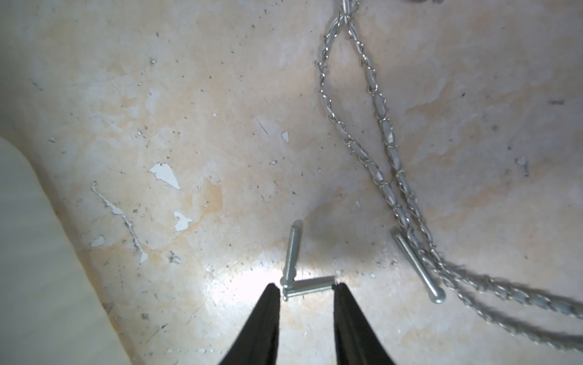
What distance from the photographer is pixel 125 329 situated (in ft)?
0.444

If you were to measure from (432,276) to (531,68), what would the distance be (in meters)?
0.115

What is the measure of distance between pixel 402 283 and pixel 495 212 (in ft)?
0.204

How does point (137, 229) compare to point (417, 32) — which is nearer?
point (417, 32)

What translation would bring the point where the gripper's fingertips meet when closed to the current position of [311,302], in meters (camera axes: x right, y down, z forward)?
(0.010, 0.019, 0.030)

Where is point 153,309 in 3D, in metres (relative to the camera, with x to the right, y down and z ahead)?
(-0.092, 0.078, 0.133)

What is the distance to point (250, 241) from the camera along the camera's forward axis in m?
0.124

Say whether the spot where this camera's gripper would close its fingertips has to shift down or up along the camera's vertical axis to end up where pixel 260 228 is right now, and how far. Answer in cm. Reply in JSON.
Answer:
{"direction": "up", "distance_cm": 2.4}

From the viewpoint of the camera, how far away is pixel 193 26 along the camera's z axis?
0.116m

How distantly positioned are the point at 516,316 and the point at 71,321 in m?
0.259

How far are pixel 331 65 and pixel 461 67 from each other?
0.069 m

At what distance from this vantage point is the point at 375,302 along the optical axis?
122mm

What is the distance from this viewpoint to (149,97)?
12.1cm

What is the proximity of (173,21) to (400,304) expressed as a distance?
203mm

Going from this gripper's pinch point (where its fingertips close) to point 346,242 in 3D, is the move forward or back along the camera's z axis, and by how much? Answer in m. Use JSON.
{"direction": "forward", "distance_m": 0.025}

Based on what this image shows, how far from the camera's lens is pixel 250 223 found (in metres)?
0.124

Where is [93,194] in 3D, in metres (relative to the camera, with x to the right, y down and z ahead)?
(-0.127, 0.009, 0.129)

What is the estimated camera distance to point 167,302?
0.432 feet

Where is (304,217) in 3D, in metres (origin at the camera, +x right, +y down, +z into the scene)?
(0.006, 0.021, 0.121)

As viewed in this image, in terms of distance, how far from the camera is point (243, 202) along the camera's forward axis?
12.3cm

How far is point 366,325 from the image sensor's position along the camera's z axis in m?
0.069

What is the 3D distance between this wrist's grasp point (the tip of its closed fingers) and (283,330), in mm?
50

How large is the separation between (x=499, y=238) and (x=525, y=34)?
3.98 inches
